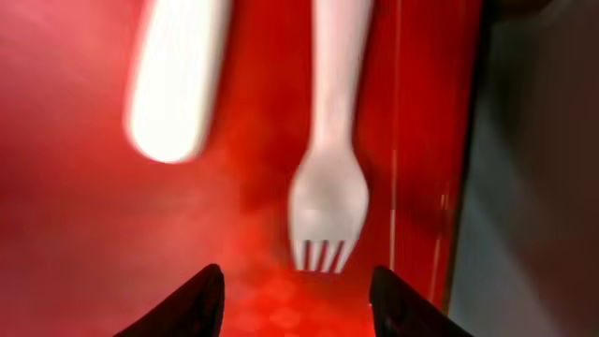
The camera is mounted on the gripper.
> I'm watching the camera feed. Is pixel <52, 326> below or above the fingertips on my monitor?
below
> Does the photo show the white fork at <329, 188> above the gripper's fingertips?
yes
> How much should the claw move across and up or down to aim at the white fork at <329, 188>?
1.1 centimetres right and 2.2 centimetres up
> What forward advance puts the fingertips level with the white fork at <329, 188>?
1.9 centimetres
